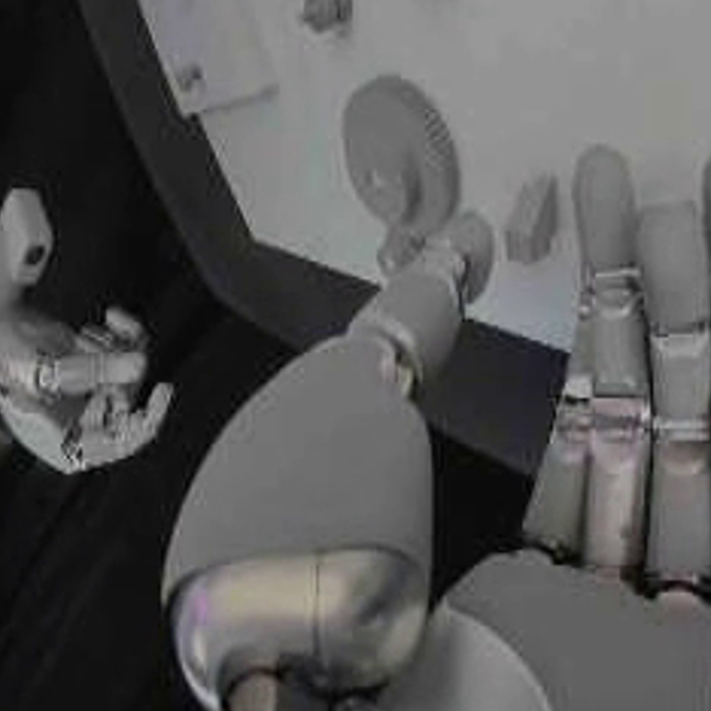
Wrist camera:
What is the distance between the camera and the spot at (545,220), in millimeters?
129
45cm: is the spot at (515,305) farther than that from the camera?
no
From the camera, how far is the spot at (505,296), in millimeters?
183
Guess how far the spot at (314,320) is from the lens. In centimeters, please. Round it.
42
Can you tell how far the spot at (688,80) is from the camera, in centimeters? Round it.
8
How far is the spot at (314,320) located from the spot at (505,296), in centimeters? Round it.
26
